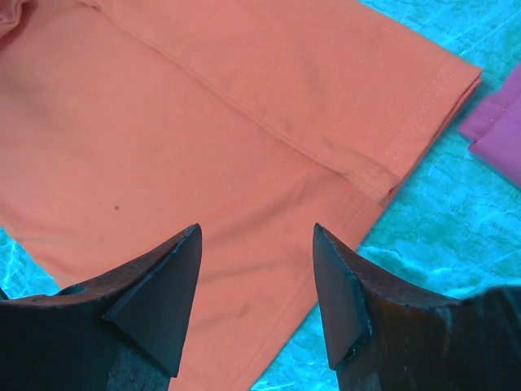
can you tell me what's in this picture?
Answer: a coral-orange piece of fabric, probably a garment, lies partly folded on a bright turquoise surface with some purple fabric at the right edge and two dark gripper fingers at the bottom.
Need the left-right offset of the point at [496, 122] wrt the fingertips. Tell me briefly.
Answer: Probably 12 centimeters to the right.
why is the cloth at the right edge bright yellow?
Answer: it's purple, not yellow
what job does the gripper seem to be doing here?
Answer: it looks like it's folding or handling clothes.
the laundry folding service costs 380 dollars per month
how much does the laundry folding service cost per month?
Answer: it costs 380 dollars per month.
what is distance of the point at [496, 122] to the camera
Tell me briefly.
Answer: 16 centimeters or so.
